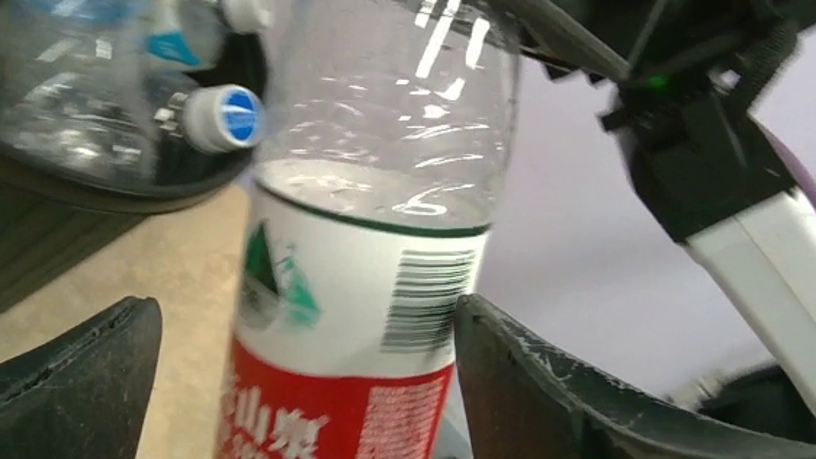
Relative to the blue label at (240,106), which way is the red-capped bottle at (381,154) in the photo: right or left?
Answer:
right
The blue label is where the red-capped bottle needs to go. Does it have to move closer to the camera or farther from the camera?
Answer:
farther
